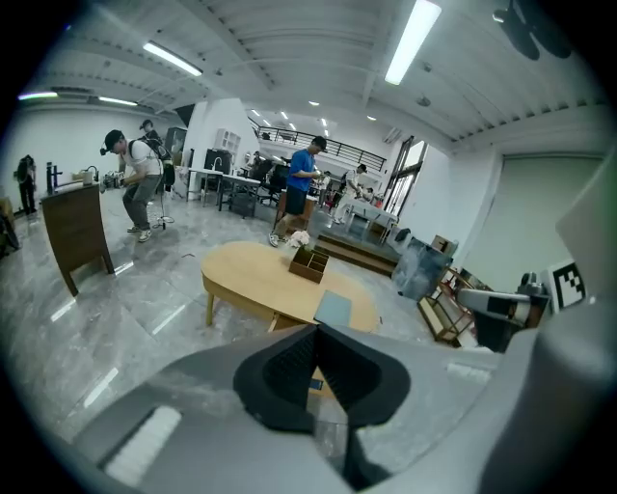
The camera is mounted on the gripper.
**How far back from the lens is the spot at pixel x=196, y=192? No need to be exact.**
About 2.9 meters.

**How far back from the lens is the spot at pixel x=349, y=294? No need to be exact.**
About 0.8 meters.

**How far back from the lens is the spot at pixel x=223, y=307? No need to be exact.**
About 0.9 meters.

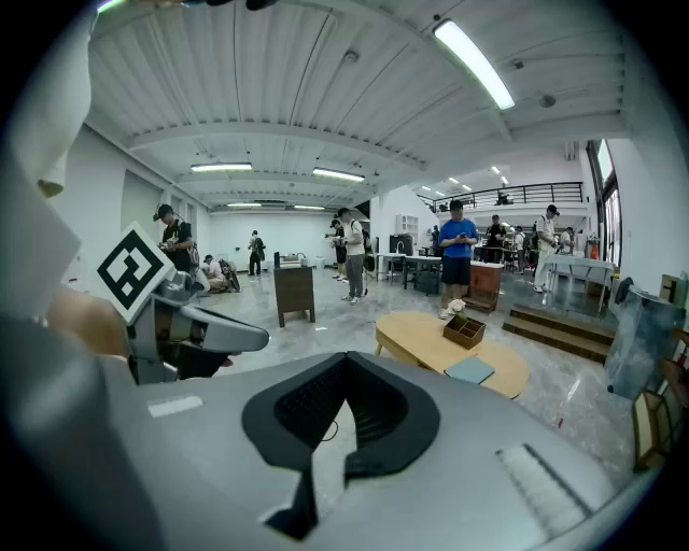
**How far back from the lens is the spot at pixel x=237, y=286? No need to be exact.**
About 3.4 meters.

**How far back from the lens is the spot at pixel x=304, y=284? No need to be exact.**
About 1.9 meters.

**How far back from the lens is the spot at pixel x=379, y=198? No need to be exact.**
About 4.5 meters.

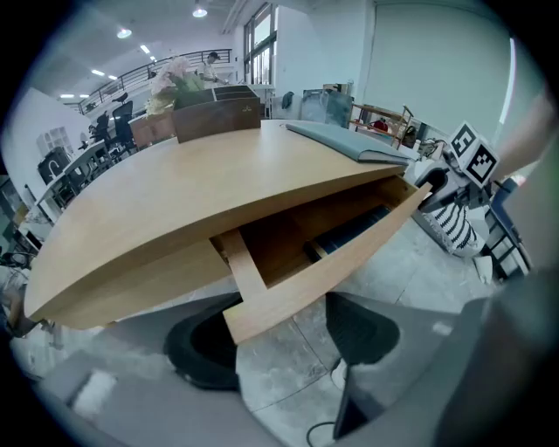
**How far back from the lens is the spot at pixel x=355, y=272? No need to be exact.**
About 0.5 meters.

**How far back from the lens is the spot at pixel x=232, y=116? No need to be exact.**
About 0.2 meters.

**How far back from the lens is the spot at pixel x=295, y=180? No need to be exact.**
About 0.1 meters.

